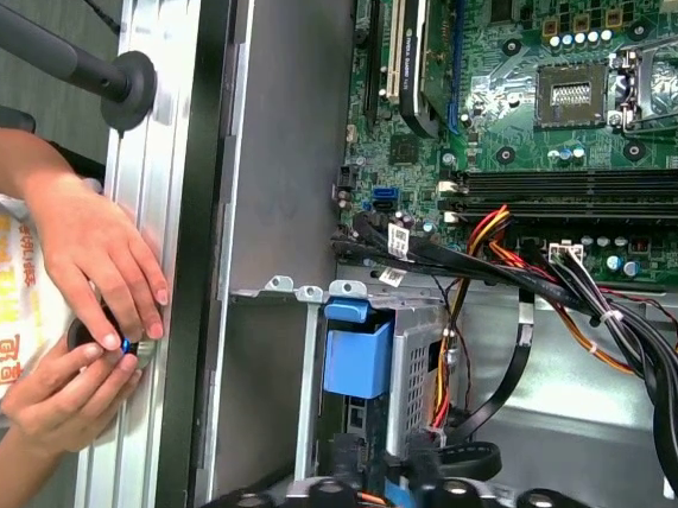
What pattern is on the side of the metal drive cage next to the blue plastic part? It has a grid of small holes punched through the metal.
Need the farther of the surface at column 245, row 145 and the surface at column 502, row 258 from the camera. the surface at column 502, row 258
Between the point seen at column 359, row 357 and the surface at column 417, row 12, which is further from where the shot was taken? the surface at column 417, row 12
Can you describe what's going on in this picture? An opened computer case is seen from above, with its circuit board, bundled cables and a blue plastic latch exposed. To the left, a pair of hands is holding a small dark object over a ridged metal rail.
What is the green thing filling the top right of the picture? A computer motherboard
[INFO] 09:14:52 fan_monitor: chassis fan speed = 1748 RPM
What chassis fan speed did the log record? The log recorded a chassis fan speed of 1748 RPM.
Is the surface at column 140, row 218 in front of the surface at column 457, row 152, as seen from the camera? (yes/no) no
